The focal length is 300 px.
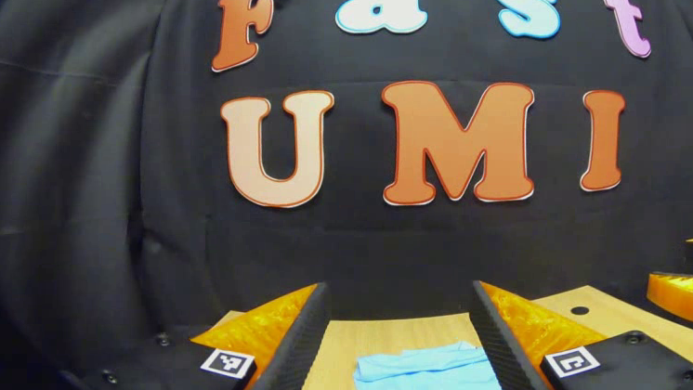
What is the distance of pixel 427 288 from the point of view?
730 millimetres

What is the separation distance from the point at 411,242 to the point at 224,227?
50.7 cm

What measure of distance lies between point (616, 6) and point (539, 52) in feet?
1.677

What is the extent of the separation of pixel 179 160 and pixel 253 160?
0.873ft

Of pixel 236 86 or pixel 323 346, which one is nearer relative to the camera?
pixel 323 346

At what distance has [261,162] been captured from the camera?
2.409 ft

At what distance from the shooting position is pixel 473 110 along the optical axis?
2.046ft

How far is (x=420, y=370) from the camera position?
491 millimetres

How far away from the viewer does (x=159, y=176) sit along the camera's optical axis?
2.478ft

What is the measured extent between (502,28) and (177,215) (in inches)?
43.01

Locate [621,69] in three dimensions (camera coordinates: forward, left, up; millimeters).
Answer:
(539, -846, 422)

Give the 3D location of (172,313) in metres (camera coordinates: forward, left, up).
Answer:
(0.769, 0.577, -0.447)

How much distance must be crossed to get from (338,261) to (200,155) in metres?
0.511

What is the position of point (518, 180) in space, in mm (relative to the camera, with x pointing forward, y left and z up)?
(632, -415, 30)

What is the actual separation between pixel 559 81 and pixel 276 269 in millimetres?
965

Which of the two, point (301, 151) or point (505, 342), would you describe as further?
point (301, 151)

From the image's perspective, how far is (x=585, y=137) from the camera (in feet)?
1.964

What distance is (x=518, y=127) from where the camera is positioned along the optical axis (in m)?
0.609

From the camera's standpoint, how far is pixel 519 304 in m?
0.107

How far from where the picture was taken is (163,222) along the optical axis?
0.761 meters
